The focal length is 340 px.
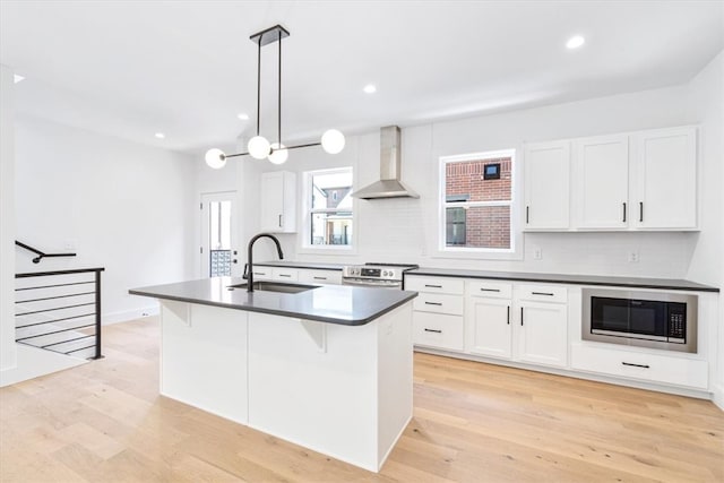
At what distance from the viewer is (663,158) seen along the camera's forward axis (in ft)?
9.87

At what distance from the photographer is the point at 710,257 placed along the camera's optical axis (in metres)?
2.80

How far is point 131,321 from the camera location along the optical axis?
5078 mm

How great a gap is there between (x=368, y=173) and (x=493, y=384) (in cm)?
308

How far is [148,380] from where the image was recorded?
3020mm

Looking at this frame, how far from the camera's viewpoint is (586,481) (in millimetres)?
1804

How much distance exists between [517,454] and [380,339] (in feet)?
3.67

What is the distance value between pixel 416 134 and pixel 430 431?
3518mm

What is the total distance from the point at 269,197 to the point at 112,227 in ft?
7.76

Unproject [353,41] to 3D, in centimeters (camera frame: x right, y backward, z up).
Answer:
(-6, -256, 153)

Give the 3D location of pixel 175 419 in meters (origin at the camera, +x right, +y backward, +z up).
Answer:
(-1.33, -2.39, -1.27)

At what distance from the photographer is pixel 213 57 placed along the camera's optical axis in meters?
2.79

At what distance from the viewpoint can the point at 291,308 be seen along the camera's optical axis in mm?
1917

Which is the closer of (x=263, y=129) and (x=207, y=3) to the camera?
(x=207, y=3)

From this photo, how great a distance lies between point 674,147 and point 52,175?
6.97 meters

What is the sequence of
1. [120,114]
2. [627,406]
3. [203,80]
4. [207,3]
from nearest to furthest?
1. [207,3]
2. [627,406]
3. [203,80]
4. [120,114]

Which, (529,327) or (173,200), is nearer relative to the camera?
(529,327)

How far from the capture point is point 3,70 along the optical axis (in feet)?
9.66

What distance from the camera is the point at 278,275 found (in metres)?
4.73

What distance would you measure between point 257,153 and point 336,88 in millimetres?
1448

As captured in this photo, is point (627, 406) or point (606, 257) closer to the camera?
point (627, 406)

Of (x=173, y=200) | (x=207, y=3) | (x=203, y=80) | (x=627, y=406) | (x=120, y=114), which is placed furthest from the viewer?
(x=173, y=200)

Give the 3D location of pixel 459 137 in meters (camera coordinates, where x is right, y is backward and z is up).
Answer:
(1.23, -4.22, 1.31)
